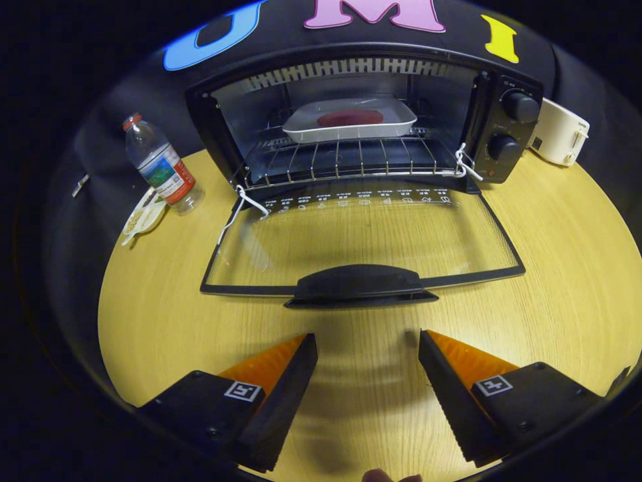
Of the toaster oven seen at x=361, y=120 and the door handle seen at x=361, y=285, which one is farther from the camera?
the toaster oven

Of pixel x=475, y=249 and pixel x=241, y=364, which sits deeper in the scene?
pixel x=475, y=249

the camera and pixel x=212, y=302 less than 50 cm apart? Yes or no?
yes

